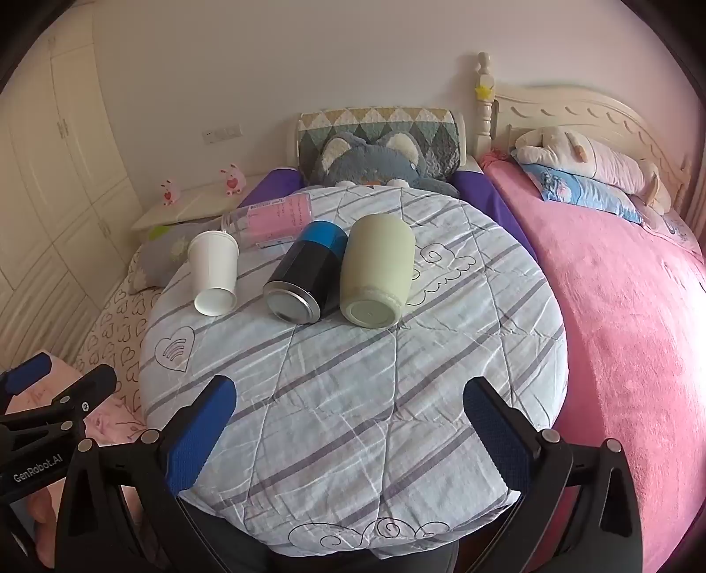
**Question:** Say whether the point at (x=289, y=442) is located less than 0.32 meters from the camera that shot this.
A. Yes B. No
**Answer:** A.

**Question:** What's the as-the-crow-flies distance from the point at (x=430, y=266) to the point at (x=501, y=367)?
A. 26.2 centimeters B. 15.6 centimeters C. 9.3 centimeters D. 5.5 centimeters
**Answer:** B.

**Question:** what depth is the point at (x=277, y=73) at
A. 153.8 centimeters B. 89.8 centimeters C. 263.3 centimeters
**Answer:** B.

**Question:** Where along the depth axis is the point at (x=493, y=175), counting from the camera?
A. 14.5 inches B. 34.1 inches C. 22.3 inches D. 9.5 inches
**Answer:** B.

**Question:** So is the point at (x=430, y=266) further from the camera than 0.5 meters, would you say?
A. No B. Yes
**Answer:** A.

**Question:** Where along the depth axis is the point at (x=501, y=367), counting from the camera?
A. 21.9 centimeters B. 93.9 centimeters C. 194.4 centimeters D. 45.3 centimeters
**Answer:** A.

